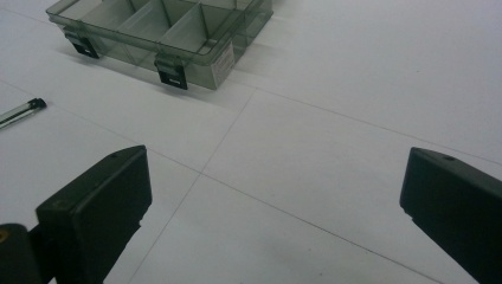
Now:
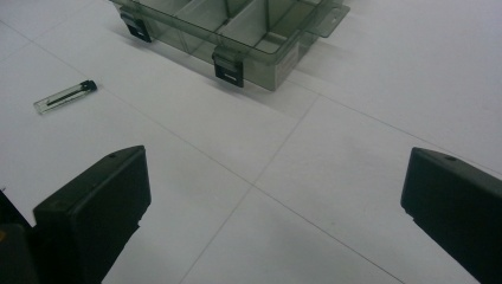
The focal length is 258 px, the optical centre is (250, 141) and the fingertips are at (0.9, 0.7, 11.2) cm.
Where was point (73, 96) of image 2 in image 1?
[22, 115]
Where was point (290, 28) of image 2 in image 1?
[222, 33]
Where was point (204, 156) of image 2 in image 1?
[154, 154]
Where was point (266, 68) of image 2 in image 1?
[204, 68]
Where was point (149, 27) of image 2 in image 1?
[95, 44]
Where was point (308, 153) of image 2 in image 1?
[249, 139]
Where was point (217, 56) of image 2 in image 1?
[159, 63]
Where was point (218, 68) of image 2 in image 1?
[162, 74]
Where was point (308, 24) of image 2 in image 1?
[238, 27]
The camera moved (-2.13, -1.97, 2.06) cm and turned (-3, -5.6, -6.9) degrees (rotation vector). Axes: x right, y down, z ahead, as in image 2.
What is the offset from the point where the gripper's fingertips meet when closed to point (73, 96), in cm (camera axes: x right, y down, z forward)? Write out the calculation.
In image 1: (22, 115)
Lens distortion: small
Without the rotation = (22, 115) rotated by (3, 5.6, 6.9) degrees = (67, 80)
Shift in y = 80 - 96 = -16 px
Pixels from centre = 80 - 141 = -61 px
Depth = (focal length * move down - pixels from centre * move ahead) / shift = (258 * (-1.97) - (-61) * 2.06) / (-16) = (-508.26 - (-125.66)) / (-16) = -382.6 / (-16) = 23.9 cm
Right of the camera ~ -16.6 cm
Down from the camera ~ -4.3 cm
Offset = (right, down, depth) - fingertips = (-16.6, -4.3, 23.9) - (0.9, 0.7, 11.2) = (-17.5, -5.0, 12.7) cm
Between the fingers? no
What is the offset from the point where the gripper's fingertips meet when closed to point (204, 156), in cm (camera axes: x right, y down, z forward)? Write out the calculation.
In image 1: (154, 154)
Lens distortion: small
Without the rotation = (154, 154) rotated by (3, 5.6, 6.9) degrees = (182, 131)
Shift in y = 131 - 156 = -25 px
Pixels from centre = 131 - 141 = -10 px
Depth = (focal length * move down - pixels from centre * move ahead) / shift = (258 * (-1.97) - (-10) * 2.06) / (-25) = (-508.26 - (-20.6)) / (-25) = -487.66 / (-25) = 19.5 cm
Right of the camera = (x - centre x) * depth / focal length = (204 - 250) * 19.5 / 258 = -3.5 cm
Down from the camera = (y - centre y) * depth / focal length = (156 - 141) * 19.5 / 258 = 1.1 cm
Offset = (right, down, depth) - fingertips = (-3.5, 1.1, 19.5) - (0.9, 0.7, 11.2) = (-4.4, 0.4, 8.3) cm
Between the fingers? no
